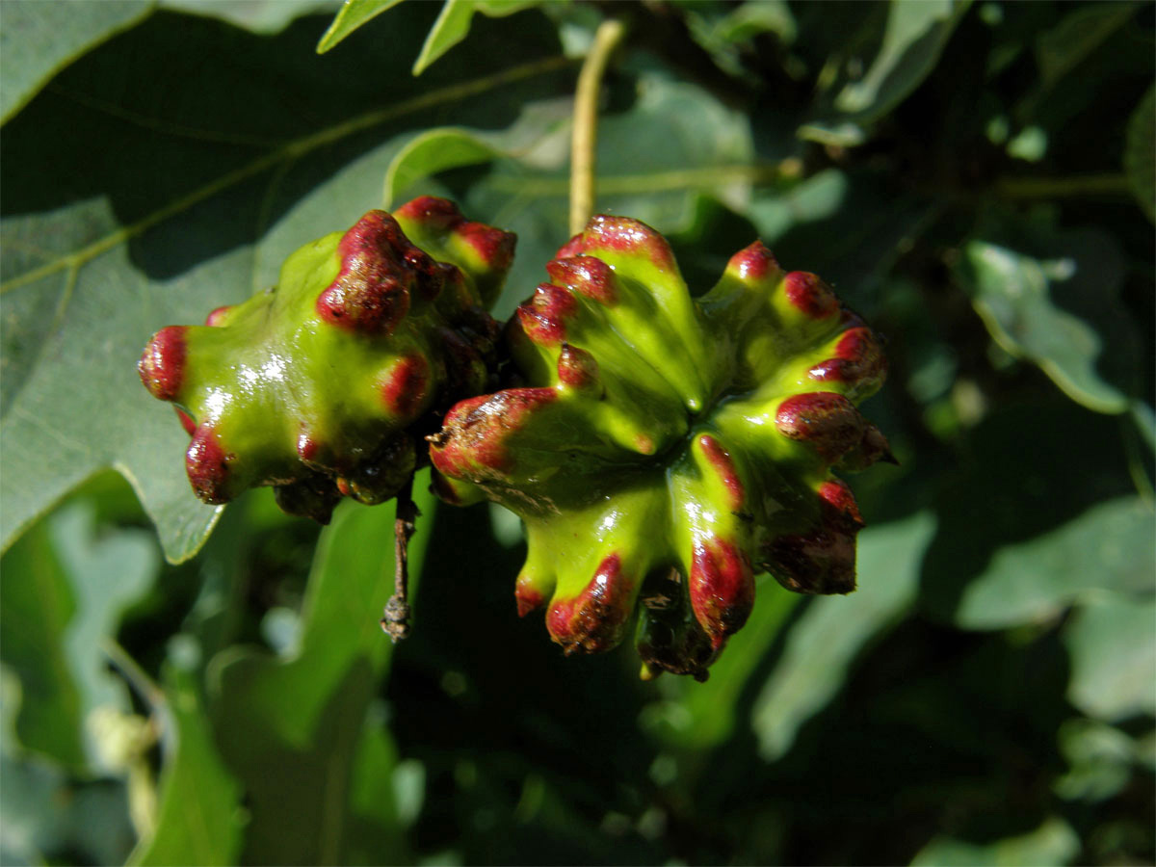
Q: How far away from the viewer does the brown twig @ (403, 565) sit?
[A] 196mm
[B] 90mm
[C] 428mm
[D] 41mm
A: [B] 90mm
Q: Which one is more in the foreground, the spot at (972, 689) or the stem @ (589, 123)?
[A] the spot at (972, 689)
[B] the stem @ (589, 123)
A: [B] the stem @ (589, 123)
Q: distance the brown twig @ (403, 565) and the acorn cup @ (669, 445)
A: 15mm
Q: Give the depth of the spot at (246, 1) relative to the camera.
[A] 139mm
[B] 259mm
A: [A] 139mm
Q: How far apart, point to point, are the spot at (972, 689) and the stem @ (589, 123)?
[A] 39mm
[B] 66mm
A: [B] 66mm
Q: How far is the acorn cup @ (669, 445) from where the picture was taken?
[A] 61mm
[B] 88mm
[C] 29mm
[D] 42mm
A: [B] 88mm
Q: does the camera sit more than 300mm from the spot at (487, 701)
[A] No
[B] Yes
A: [A] No
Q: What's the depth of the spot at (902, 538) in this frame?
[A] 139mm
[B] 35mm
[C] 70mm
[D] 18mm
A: [A] 139mm
